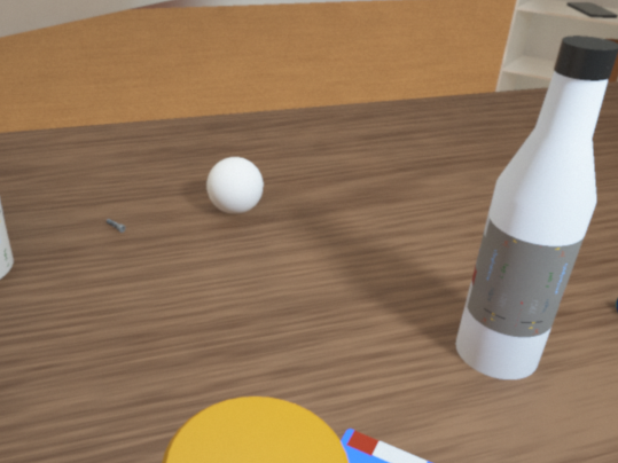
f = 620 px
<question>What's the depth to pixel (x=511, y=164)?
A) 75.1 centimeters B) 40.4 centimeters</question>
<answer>B</answer>
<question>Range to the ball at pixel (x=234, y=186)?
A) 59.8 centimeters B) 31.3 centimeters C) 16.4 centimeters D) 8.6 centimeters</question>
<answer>A</answer>
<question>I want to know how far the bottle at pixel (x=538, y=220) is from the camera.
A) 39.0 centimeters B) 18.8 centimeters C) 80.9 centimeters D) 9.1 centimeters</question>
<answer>A</answer>
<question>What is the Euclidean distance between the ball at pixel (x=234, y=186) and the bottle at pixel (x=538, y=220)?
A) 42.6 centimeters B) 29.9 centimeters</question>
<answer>B</answer>
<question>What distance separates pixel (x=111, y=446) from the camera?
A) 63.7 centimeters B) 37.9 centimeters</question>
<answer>B</answer>
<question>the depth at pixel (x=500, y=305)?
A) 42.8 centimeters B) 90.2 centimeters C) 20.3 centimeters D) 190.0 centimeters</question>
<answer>A</answer>
